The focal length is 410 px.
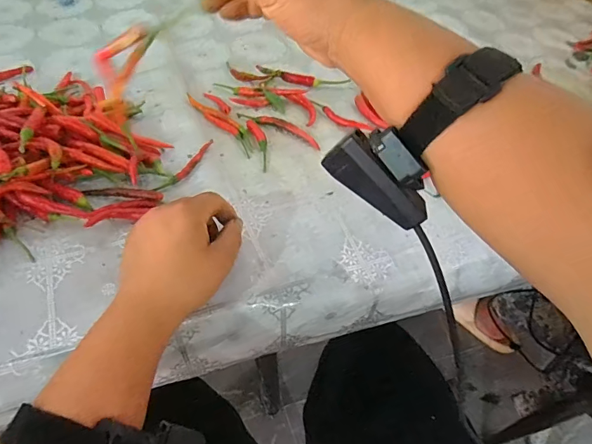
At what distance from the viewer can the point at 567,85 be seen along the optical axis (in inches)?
25.19

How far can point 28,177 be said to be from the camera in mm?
333

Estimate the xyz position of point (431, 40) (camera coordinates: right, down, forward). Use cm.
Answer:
(7.5, -10.1, 23.2)

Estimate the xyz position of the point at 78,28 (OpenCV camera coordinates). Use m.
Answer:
(-0.301, -0.269, 0.549)

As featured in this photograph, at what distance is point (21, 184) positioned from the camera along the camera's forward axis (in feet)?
1.102

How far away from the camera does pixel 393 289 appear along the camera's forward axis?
1.212 feet

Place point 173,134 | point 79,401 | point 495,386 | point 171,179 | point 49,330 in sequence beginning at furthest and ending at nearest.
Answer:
point 495,386 > point 173,134 > point 171,179 > point 49,330 > point 79,401

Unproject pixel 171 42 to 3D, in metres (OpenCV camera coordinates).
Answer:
(-0.171, -0.248, 0.553)

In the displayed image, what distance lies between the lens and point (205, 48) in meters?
0.562

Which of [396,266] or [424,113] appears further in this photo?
[396,266]

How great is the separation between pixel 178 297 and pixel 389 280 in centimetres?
18.7

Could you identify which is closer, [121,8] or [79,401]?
[79,401]

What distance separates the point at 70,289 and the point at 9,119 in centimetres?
17.6

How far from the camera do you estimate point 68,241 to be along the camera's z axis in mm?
340

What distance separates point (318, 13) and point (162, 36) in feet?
1.285

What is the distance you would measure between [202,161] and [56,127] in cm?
13.9

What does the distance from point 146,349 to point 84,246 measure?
13.4 cm

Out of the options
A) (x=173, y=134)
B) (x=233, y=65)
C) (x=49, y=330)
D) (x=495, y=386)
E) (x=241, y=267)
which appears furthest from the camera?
(x=495, y=386)

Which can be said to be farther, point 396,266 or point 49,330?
point 396,266

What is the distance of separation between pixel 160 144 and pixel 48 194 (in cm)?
12.0

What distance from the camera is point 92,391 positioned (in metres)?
0.223

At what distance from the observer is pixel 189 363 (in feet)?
1.140

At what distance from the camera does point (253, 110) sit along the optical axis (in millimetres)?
487
